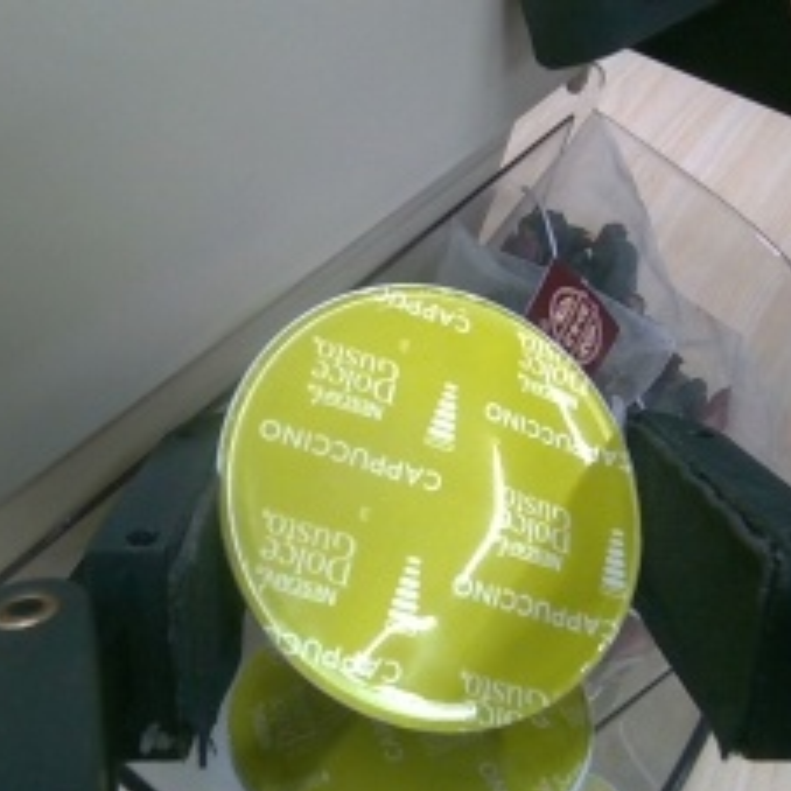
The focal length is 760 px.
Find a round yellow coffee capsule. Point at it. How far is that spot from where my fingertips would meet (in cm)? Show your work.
Where the fingertips would meet: at (425, 470), depth ≈ 11.4 cm
Round yellow coffee capsule: at (428, 502), depth ≈ 8.2 cm
Ahead = object depth - fingertip depth = 8.2 - 11.4 = -3.2 cm
Right of the fingertips ≈ -0.2 cm
Down from the fingertips ≈ 0.1 cm
Total distance = sqrt(ahead^2 + right^2 + down^2) = sqrt((-3.2)^2 + (-0.2)^2 + 0.1^2) = 3.2 cm
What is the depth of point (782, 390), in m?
0.150
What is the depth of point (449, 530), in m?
0.081
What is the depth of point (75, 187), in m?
0.075
